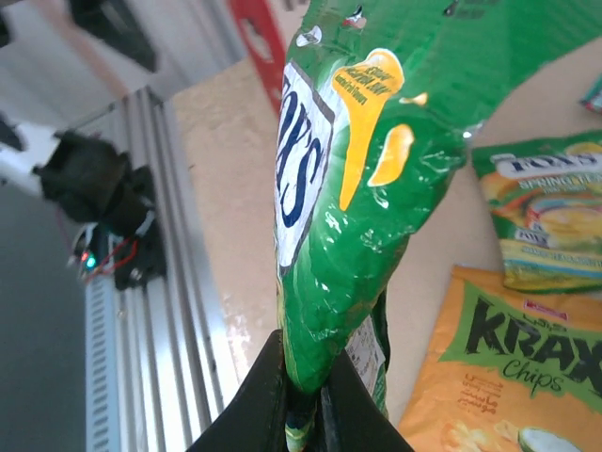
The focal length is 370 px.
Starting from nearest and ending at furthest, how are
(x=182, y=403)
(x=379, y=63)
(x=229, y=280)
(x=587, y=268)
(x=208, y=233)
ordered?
(x=379, y=63) < (x=587, y=268) < (x=182, y=403) < (x=229, y=280) < (x=208, y=233)

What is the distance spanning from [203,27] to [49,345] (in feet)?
1.824

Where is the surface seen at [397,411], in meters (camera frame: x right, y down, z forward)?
(0.086, 0.164, 0.321)

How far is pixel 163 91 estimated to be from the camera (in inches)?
28.24

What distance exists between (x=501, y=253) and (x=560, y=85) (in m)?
0.237

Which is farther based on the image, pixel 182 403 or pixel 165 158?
pixel 165 158

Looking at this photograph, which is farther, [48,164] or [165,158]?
[165,158]

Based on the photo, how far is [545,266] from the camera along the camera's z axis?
318mm

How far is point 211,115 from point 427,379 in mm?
490

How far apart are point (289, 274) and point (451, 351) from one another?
0.297 metres

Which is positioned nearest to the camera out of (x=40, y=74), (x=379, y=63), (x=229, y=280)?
(x=379, y=63)

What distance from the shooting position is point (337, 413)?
0.202ft

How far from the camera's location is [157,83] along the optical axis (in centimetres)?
70.4

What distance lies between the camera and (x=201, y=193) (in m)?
0.519

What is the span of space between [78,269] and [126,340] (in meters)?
0.151

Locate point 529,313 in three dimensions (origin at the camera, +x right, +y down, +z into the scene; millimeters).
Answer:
(193, 75, 308)

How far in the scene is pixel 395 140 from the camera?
5.1 centimetres

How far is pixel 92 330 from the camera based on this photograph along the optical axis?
45.6cm

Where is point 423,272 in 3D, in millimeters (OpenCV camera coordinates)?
(127, 50, 375)

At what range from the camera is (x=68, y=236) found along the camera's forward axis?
55.6 centimetres

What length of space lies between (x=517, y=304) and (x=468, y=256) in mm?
67

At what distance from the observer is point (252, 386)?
0.223 feet

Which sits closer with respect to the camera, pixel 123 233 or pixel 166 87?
pixel 123 233
